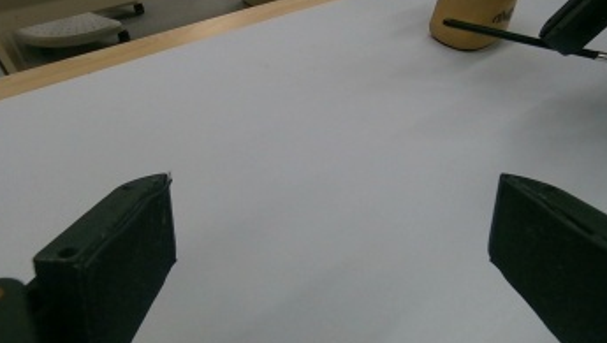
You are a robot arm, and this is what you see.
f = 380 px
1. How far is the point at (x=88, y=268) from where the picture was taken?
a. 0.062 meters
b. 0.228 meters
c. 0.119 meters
a
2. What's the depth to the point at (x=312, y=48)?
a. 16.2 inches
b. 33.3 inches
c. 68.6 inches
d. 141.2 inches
a
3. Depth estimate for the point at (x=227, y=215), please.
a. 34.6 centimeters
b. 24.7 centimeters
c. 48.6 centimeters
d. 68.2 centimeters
b
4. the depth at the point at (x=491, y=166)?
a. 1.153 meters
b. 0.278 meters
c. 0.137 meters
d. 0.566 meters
b
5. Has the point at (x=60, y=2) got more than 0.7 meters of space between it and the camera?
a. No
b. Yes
b
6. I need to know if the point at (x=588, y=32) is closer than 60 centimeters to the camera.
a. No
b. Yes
b
